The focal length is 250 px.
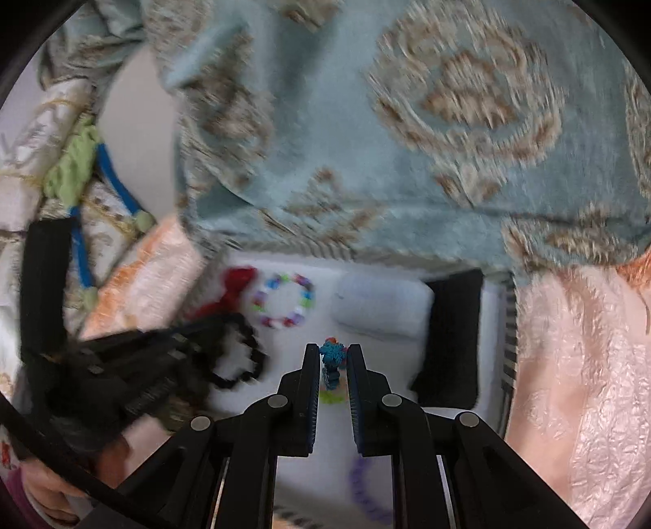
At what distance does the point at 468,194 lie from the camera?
21.6cm

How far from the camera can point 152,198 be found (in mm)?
559

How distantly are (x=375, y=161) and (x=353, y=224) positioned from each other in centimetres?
7.5

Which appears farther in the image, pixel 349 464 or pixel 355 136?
pixel 355 136

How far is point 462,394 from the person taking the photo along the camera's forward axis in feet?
0.466

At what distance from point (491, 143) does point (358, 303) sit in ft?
0.686

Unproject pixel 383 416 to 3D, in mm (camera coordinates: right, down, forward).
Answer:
(18, 42, 73)

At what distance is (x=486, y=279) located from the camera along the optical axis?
0.185 metres

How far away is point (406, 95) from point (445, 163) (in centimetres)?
8.2

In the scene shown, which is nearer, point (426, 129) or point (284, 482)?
point (284, 482)

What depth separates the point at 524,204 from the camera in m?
0.192

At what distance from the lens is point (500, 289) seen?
18.3cm

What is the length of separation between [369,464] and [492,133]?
309mm

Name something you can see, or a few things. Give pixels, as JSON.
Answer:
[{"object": "fuzzy multicoloured bracelet", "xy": [330, 372]}]

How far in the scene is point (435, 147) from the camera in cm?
20.7

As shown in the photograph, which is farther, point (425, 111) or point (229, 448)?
point (425, 111)

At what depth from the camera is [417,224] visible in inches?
9.68

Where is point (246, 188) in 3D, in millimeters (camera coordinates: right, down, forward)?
(-122, -152, 343)
